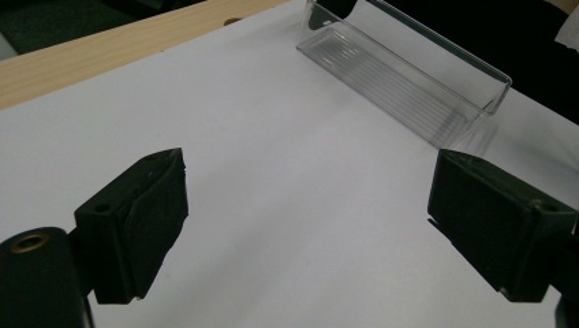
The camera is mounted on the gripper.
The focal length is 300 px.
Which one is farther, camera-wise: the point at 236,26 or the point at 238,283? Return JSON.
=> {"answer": "point at 236,26"}
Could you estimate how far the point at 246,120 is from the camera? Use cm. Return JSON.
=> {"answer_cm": 32.9}
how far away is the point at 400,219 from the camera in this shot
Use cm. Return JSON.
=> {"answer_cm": 29.7}
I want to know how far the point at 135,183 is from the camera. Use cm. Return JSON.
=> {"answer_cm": 7.3}
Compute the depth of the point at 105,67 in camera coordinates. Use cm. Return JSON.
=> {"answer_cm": 35.7}
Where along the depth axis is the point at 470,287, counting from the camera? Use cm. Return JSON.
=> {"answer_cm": 26.9}
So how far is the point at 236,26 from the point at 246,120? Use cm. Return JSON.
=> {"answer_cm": 18.3}
